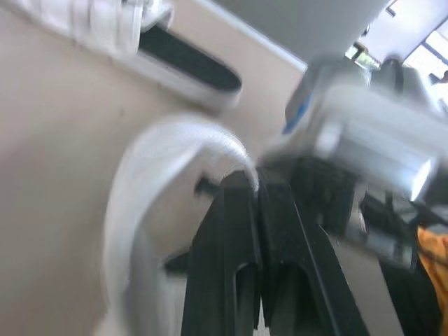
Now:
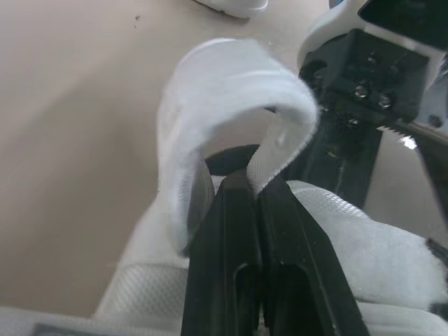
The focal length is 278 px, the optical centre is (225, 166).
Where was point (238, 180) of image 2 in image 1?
on the gripper
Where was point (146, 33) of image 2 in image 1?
[129, 127]
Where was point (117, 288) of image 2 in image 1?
out of view
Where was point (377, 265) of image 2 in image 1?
out of view
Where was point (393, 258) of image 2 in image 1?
out of view
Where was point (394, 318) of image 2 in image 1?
out of view
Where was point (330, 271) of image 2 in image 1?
on the gripper
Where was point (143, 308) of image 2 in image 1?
out of view
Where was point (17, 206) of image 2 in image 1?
out of view
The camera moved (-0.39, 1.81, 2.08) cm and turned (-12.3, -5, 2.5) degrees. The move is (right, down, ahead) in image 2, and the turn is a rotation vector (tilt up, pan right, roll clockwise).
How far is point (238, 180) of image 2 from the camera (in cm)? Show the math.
In image 1: it moves with the camera, so can't triangulate
Estimated depth ≈ 7.6 cm
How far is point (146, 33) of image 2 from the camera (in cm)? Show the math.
In image 1: (129, 127)
Lens distortion: small
Corrected for the turn = (129, 127) rotated by (12.3, 5, -2.5) degrees = (148, 69)
Shift in y = 69 - 33 = 36 px
Pixels from centre = 69 - 166 = -97 px
Depth = (focal length · move down - pixels from centre · move ahead) / shift = (278 · 1.81 - (-97) · 2.08) / 36 = (503.18 - (-201.76)) / 36 = 704.94 / 36 = 19.6 cm
